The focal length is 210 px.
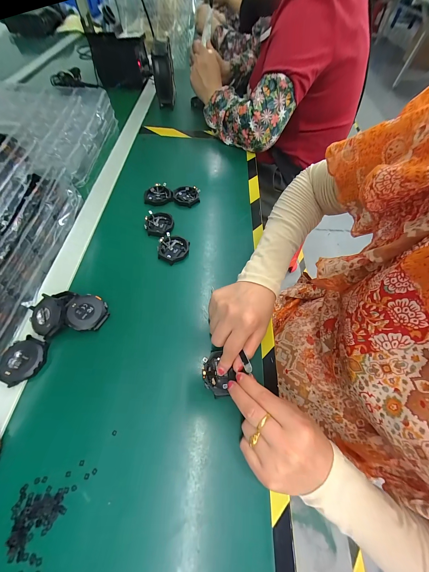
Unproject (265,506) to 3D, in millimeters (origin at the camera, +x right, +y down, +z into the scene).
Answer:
(49, 215, 203)

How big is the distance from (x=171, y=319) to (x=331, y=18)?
2.054 ft

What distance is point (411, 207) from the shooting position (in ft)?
0.64

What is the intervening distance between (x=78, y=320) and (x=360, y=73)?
78.0 cm

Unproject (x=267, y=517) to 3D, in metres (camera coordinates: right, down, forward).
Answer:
(0.051, 0.221, 0.199)

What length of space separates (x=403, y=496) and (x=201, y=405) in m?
0.22

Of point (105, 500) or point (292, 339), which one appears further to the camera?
point (292, 339)

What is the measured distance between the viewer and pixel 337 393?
1.001 feet

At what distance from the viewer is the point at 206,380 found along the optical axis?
249 millimetres

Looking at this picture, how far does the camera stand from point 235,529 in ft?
0.64

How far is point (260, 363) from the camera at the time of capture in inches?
10.58

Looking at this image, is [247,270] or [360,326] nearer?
[360,326]

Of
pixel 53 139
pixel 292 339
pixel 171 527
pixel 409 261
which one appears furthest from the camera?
pixel 53 139

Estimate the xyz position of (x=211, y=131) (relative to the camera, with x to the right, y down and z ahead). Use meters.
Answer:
(-0.008, -0.400, 0.539)

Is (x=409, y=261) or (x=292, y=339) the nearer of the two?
(x=409, y=261)

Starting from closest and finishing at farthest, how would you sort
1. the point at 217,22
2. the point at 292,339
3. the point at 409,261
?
the point at 409,261, the point at 292,339, the point at 217,22

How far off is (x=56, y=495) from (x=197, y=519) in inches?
5.39

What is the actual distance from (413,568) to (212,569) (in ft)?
0.59

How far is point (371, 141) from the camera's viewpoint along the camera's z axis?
0.638 ft

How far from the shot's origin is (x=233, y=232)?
0.39m

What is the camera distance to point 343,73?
0.46 m

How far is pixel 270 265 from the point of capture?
277 millimetres
